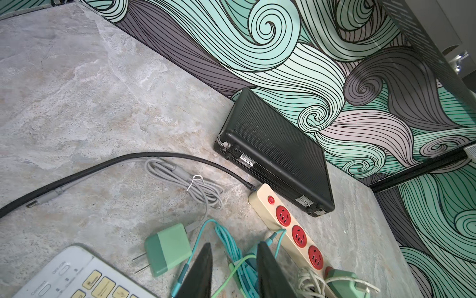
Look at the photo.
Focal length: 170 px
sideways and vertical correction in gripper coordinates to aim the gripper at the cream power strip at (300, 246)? Right 11.8 cm, down 19.1 cm
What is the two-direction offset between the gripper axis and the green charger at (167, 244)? Left 8.0 cm, down 9.3 cm
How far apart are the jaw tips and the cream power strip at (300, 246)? 26.2 cm
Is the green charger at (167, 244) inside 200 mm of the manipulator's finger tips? Yes
